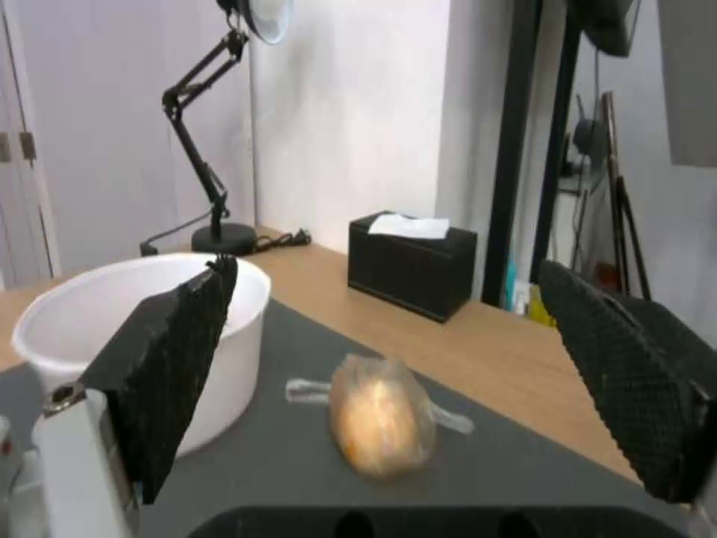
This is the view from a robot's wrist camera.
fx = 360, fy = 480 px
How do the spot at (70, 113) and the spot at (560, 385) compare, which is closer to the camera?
the spot at (560, 385)

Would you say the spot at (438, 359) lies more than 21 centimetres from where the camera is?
yes

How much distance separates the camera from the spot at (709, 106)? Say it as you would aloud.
one hundred twenty-three centimetres

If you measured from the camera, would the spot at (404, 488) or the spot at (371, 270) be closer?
the spot at (404, 488)

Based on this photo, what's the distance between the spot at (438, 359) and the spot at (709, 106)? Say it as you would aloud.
one hundred forty-two centimetres

